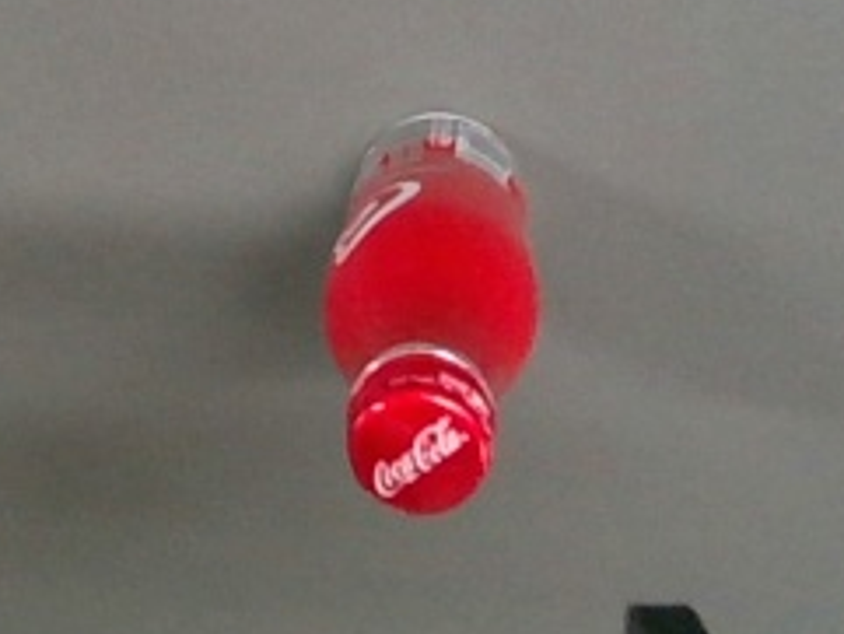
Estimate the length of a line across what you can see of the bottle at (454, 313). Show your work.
Actual span ≈ 4.6 cm
Opposite edges: (327, 313), (537, 313)
Span in pixels = 537 − 327 = 210 px
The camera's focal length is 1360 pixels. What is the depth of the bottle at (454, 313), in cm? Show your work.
Distance from the camera = focal length × actual span / span in pixels = 1360 × 4.6 / 210 = 29.8 cm
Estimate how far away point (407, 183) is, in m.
0.329
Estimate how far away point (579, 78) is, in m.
0.408
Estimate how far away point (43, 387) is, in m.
0.450
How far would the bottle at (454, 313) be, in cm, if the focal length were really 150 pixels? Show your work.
Distance from the camera = focal length × actual span / span in pixels = 150 × 4.6 / 210 = 3.3 cm
